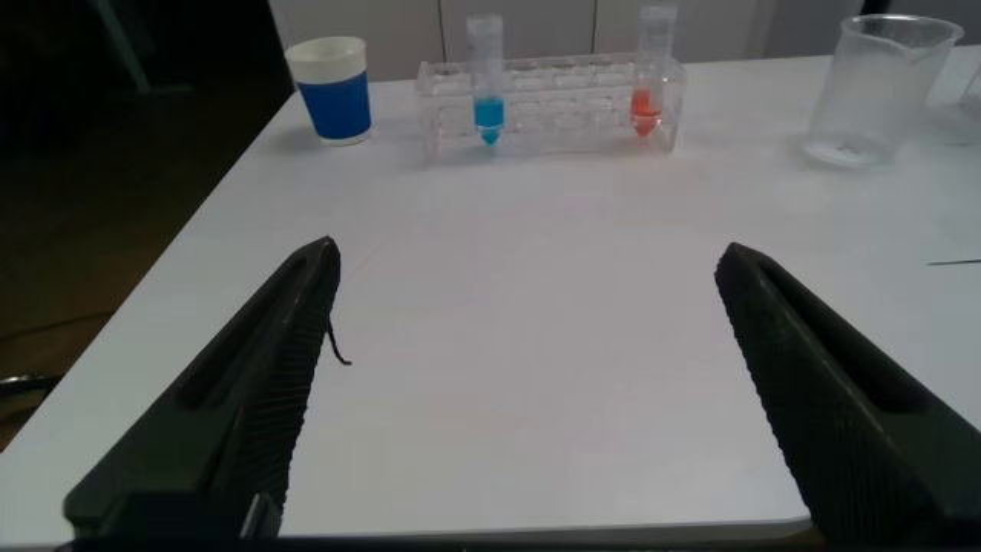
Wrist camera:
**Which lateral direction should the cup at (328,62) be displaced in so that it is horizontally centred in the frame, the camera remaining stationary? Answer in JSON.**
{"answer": "right"}

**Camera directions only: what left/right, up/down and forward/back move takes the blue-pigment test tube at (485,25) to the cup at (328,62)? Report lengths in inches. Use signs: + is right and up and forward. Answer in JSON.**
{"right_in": -5.7, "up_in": -0.5, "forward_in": 1.7}

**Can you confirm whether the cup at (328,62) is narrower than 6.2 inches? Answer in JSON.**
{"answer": true}

